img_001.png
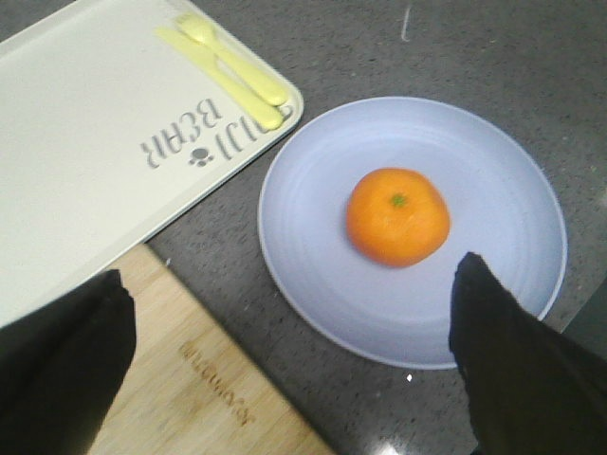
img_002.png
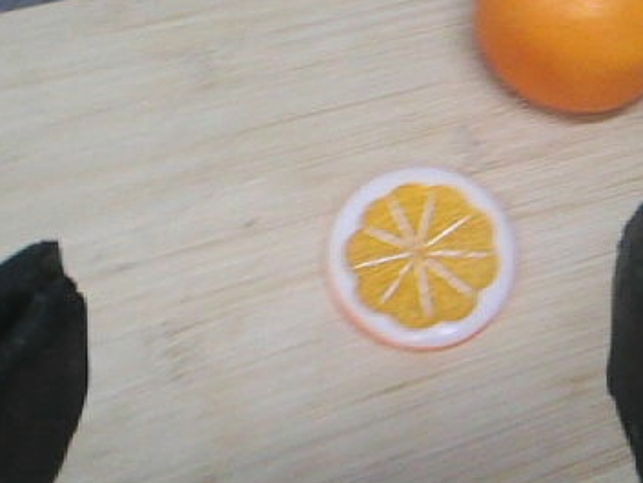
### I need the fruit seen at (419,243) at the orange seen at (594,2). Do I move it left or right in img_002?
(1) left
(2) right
(2) right

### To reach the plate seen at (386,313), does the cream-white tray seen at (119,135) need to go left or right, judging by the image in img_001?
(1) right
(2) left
(1) right

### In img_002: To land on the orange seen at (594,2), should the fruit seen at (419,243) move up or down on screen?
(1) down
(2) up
(2) up

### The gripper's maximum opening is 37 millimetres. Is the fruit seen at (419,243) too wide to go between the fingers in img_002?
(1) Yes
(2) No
(1) Yes

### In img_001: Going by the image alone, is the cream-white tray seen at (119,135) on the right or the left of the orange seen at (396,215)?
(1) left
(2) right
(1) left

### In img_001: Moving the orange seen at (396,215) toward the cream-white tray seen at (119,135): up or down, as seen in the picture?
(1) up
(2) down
(1) up

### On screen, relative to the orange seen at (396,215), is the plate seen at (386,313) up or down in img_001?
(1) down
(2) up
(1) down

